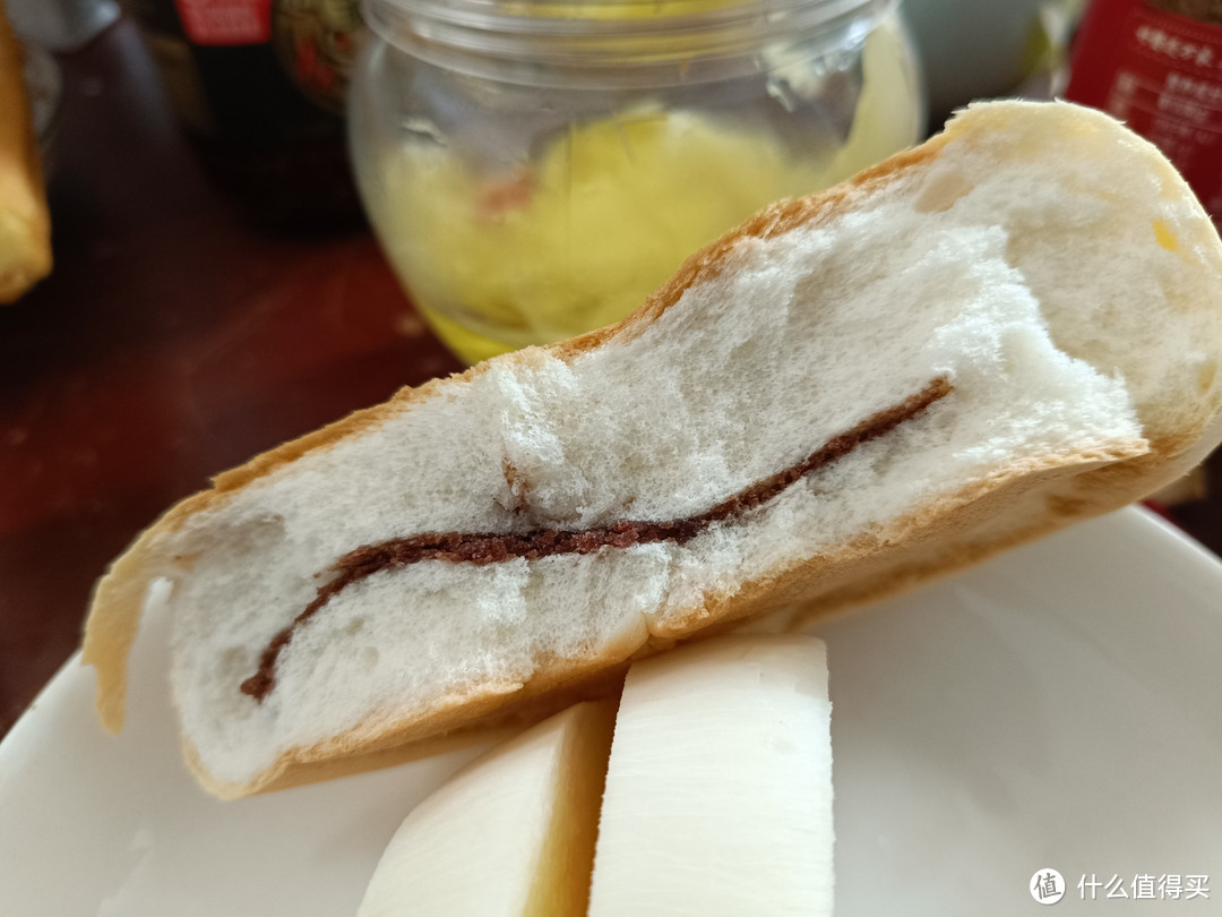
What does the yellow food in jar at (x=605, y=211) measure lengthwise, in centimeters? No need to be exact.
It comes to about 8 centimeters.

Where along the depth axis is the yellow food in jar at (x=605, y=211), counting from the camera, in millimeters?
Looks like 155 millimeters.

